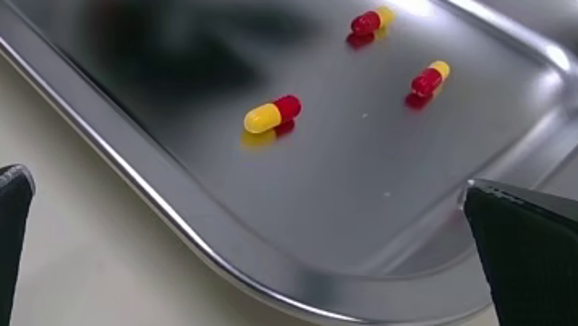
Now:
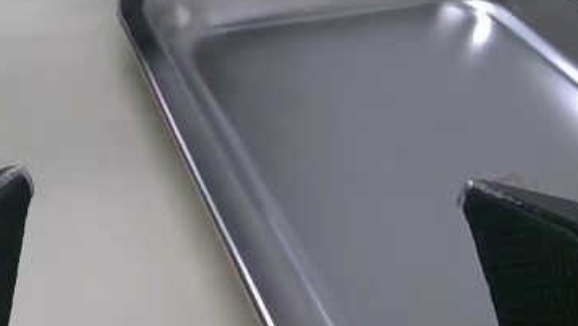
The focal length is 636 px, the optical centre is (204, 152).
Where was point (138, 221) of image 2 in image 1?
out of view
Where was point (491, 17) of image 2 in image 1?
out of view
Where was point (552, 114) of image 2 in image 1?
out of view
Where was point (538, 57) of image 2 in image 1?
out of view
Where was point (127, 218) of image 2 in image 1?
out of view
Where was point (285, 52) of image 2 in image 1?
out of view
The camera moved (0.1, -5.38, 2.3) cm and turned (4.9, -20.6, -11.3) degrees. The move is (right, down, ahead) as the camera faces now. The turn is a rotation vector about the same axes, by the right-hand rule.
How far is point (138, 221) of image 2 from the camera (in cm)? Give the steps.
In image 1: out of view, so can't triangulate
Estimated depth ≈ 20.2 cm
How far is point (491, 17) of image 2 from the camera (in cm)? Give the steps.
In image 1: out of view, so can't triangulate
Estimated depth ≈ 30.7 cm
